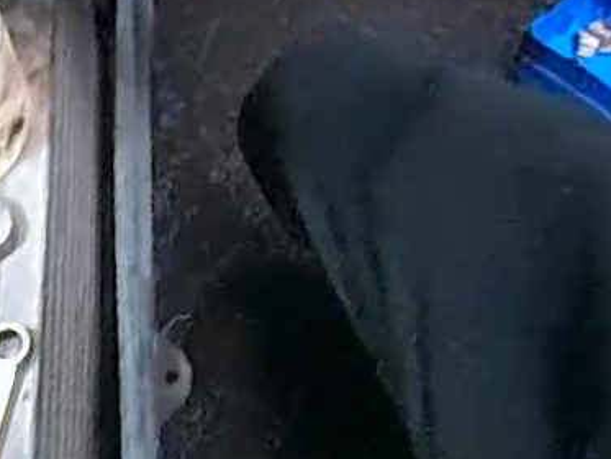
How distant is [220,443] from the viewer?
0.855m

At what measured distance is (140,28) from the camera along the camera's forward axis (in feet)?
1.636

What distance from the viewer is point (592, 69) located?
1.100 meters

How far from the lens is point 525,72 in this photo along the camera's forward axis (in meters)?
1.062

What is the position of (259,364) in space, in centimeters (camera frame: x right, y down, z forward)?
(-4.5, 13.0, 88.9)

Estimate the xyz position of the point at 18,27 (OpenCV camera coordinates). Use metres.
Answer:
(-0.132, -0.093, 0.420)

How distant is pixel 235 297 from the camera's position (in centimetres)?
95.5

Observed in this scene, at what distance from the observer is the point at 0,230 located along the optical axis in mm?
350

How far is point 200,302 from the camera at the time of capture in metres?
0.948

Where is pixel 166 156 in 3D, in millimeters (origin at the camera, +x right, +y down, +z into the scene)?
(-159, -82, 1043)

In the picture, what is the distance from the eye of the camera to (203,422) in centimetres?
86.3

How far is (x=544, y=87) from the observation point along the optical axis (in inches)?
41.91
